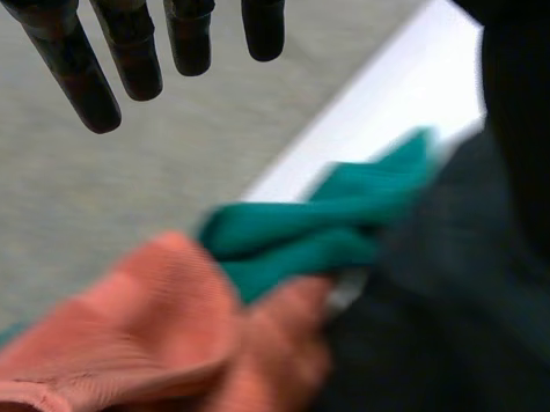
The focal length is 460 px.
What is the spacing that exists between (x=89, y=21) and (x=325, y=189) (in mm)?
395

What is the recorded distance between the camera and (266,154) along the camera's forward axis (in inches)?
26.30

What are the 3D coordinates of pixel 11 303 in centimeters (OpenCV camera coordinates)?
(-33.8, 12.6, 57.4)

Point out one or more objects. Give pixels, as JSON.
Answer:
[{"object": "orange cloth", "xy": [127, 345]}]

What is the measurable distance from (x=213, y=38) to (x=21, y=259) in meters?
0.381

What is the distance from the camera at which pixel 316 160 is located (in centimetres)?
54.9

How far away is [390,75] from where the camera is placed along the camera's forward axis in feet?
1.924

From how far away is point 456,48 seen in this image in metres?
0.491

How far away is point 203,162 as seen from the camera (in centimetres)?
63.8

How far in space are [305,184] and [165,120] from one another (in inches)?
8.75

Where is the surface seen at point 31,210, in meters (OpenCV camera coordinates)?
(-0.305, 0.005, 0.570)

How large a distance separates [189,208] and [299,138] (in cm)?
19.0

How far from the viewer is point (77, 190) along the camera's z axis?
586mm

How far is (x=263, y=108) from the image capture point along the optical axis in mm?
658

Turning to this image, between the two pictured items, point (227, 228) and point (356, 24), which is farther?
point (356, 24)

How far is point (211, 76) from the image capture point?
62.7cm

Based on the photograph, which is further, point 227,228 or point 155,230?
point 155,230

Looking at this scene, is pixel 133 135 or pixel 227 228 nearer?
pixel 227 228
